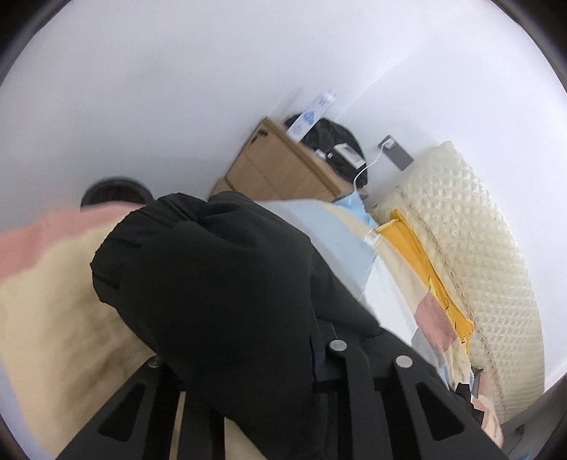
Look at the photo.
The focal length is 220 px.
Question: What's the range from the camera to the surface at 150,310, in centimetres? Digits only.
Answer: 6.3

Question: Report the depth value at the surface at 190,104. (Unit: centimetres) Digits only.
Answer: 47.0

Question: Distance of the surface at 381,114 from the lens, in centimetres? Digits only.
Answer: 81.5

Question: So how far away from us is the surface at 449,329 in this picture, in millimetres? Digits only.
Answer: 423

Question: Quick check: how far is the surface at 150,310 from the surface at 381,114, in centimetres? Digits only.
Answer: 112.7

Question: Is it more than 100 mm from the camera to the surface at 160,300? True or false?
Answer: False

